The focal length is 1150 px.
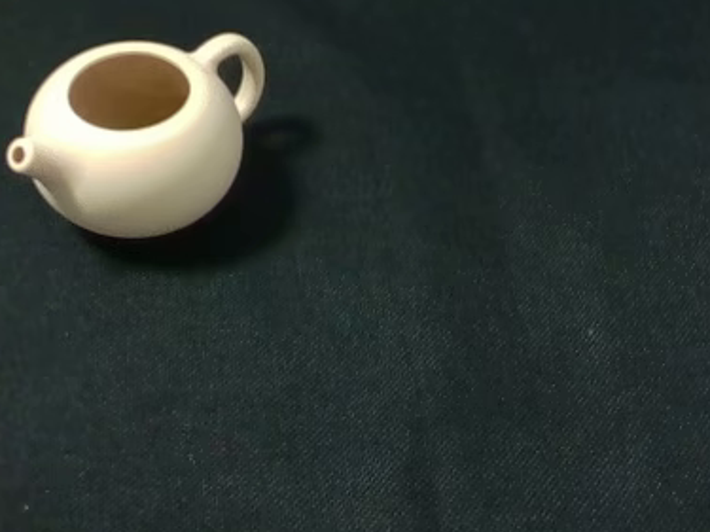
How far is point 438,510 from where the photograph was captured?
0.414m

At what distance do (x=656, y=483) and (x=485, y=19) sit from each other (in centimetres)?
26.9

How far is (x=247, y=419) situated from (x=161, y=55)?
155 mm

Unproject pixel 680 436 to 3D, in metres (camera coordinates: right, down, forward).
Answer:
(0.123, 0.064, 0.437)

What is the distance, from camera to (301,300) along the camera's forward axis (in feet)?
1.542

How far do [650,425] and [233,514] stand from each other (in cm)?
15.9

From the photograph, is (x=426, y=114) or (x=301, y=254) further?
(x=426, y=114)

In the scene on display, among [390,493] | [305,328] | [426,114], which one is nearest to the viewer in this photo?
[390,493]

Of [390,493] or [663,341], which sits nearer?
[390,493]

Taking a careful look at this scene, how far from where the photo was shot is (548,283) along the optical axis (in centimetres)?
48.1

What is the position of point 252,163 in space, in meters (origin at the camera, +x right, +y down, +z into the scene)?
(-0.046, -0.046, 0.517)

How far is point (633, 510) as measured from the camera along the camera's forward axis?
1.368ft

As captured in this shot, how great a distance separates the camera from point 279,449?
0.427 meters

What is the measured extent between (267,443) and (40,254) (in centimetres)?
13.0

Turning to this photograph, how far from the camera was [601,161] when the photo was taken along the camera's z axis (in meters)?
0.528

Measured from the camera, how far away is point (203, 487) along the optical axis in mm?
416

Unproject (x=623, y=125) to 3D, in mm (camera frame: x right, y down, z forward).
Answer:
(129, -67, 545)

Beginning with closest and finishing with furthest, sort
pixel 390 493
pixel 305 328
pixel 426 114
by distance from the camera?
pixel 390 493
pixel 305 328
pixel 426 114

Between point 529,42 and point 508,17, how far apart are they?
0.069 feet

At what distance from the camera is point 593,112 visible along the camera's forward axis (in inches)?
21.64

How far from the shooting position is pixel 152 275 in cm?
47.4

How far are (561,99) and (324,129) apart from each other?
0.387ft

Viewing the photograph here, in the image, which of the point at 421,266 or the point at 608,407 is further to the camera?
the point at 421,266
